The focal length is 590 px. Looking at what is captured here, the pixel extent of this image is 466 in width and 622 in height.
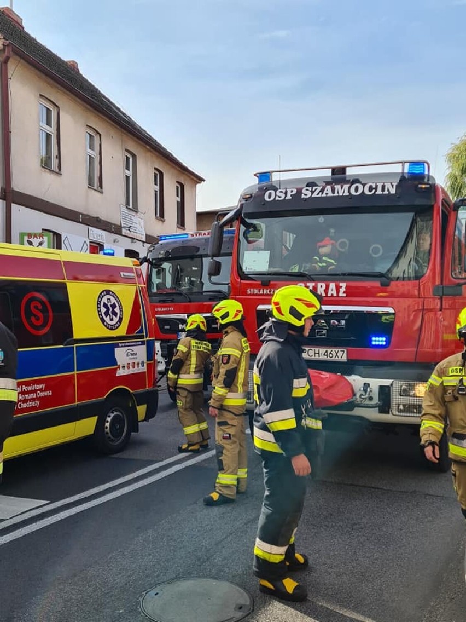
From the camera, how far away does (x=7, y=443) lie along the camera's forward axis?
5.51 metres

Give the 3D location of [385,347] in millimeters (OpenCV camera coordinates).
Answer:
(1510, 366, 5895)

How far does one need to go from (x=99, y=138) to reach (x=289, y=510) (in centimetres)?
1644

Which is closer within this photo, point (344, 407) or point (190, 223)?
point (344, 407)

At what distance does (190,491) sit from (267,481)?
2.14 metres

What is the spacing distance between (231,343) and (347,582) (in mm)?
2374

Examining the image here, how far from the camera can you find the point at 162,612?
336cm

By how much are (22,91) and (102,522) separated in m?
12.5

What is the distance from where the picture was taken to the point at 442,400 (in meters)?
3.49

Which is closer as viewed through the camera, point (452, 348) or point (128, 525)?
point (128, 525)

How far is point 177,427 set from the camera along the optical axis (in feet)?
28.2

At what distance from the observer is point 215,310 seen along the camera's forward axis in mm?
5660

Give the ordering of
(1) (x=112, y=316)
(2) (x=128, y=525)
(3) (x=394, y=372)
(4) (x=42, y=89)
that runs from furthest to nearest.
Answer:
(4) (x=42, y=89) > (1) (x=112, y=316) > (3) (x=394, y=372) > (2) (x=128, y=525)

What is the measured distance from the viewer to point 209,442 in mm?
7535

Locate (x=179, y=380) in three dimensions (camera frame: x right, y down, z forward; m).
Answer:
(-0.62, 0.80, 6.91)

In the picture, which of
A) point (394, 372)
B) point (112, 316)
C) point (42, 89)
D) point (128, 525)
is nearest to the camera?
point (128, 525)

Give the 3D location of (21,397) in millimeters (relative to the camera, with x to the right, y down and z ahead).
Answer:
(-2021, 824, 5684)

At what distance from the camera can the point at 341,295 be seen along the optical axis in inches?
240

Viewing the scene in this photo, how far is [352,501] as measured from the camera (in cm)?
527

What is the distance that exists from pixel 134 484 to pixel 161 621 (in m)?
2.62

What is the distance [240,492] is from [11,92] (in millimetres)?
12010

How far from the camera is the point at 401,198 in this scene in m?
6.04

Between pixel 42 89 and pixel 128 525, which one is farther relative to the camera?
pixel 42 89
